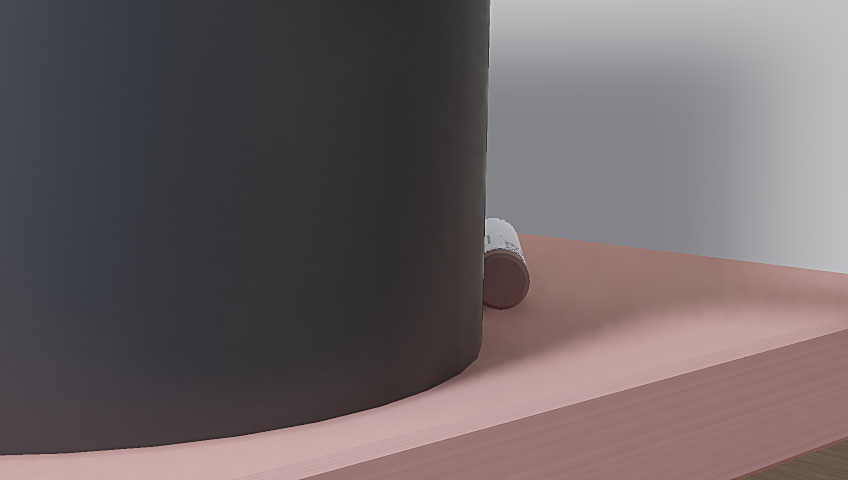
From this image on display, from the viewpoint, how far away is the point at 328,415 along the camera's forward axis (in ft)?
0.816

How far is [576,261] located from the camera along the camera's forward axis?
1.384 ft

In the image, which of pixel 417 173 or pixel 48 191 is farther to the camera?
pixel 417 173

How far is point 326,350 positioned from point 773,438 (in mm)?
118

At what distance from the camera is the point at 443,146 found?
0.266 metres

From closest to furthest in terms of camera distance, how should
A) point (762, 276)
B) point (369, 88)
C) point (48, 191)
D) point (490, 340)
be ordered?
1. point (48, 191)
2. point (369, 88)
3. point (490, 340)
4. point (762, 276)

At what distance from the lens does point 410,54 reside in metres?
0.254

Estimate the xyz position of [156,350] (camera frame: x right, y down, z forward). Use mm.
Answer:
(-43, 18, 231)

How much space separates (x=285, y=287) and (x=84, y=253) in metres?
0.034

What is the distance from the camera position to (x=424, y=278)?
0.867ft

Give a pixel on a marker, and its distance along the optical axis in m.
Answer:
[503,266], 0.346 m

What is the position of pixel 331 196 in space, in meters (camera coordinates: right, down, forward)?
(-0.015, -0.007, 0.243)

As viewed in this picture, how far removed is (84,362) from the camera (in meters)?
0.229

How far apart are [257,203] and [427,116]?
4.0cm

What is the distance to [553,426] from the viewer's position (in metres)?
0.264

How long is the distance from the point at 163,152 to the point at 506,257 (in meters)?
0.135

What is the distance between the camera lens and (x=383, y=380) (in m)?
0.257

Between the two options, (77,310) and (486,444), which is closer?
(77,310)
